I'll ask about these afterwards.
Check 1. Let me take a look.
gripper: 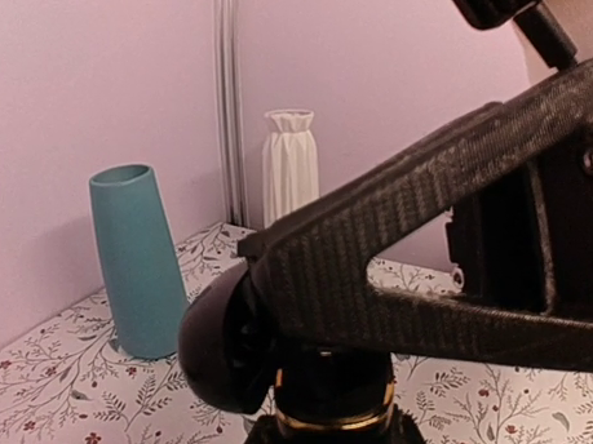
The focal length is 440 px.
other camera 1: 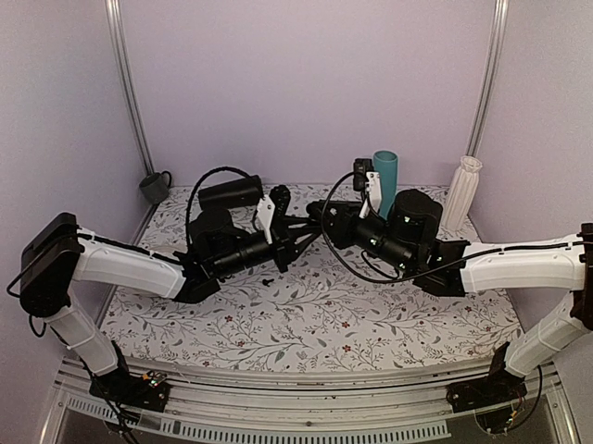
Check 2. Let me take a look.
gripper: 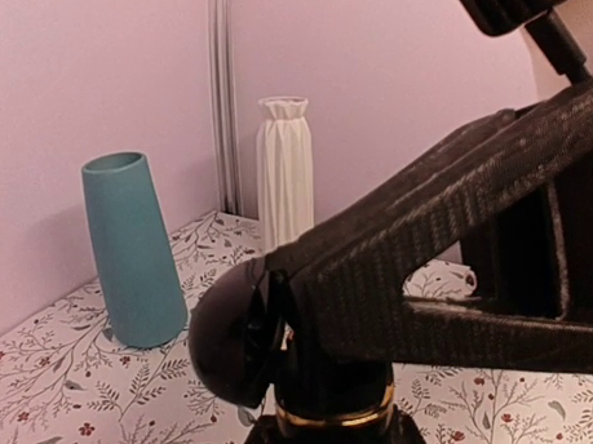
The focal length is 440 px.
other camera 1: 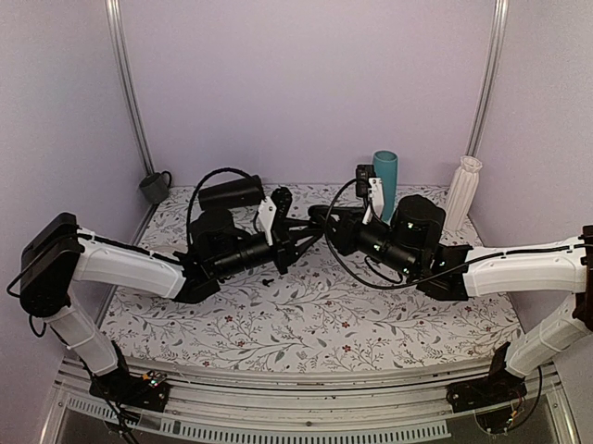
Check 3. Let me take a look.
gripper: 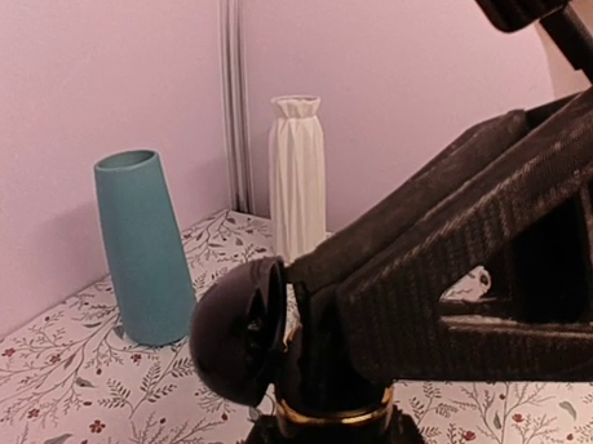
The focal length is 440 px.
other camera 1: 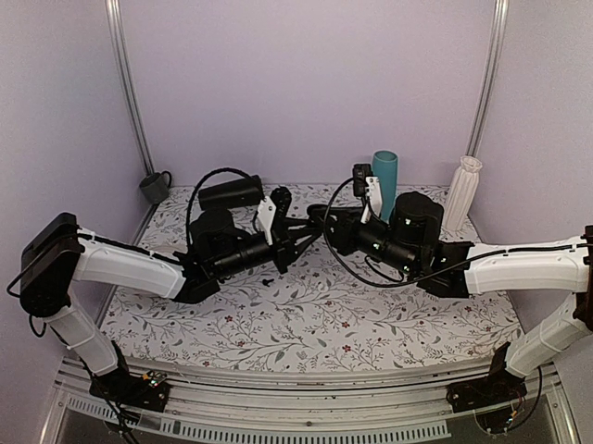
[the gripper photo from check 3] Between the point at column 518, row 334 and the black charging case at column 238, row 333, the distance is 47 millimetres.
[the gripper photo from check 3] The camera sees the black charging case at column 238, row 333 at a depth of 70 millimetres.
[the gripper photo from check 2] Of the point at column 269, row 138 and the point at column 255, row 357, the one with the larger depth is the point at column 269, row 138.
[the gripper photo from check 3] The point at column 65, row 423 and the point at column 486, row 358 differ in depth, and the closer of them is the point at column 486, row 358.
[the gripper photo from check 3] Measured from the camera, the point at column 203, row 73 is 740 millimetres away.
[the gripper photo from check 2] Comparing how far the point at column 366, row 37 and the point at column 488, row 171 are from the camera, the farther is the point at column 366, row 37.
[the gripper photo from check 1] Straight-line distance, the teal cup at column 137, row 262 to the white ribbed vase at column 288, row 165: 248 millimetres.
